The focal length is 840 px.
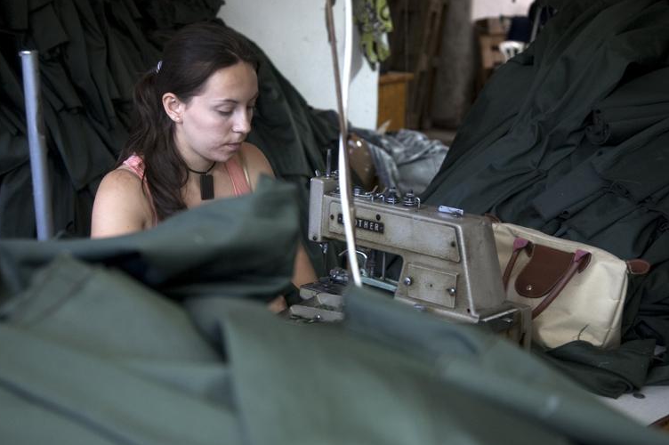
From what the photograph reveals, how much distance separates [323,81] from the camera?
5010mm

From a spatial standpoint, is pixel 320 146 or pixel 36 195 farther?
pixel 320 146

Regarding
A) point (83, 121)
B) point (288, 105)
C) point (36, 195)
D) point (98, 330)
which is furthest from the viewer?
point (288, 105)

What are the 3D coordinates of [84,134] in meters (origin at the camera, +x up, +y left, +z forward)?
(0.34, 0.97, 3.24)

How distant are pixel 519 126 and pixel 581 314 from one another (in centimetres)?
96

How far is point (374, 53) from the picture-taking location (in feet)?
17.0

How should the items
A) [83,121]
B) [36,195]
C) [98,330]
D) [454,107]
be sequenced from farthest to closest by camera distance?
[454,107], [83,121], [36,195], [98,330]

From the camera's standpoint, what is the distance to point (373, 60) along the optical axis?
17.0ft

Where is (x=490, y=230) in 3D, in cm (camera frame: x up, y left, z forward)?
(-2, -34, 184)

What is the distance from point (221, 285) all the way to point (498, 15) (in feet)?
27.3

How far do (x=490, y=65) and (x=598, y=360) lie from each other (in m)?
6.72

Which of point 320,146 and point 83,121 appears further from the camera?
point 320,146

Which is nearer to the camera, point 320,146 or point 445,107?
point 320,146

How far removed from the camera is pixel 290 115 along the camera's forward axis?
3859mm

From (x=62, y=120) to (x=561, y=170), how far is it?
6.08 feet

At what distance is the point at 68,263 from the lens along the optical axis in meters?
0.79

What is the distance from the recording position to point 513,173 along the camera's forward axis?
8.82 ft

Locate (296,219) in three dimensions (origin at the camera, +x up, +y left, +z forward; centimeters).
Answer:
(0, 4, 87)

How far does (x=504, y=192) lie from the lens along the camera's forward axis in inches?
105

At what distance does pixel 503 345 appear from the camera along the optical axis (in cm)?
81

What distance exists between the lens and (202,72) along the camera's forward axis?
2.07 m

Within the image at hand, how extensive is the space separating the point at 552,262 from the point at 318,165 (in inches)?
79.9

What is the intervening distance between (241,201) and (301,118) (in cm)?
323
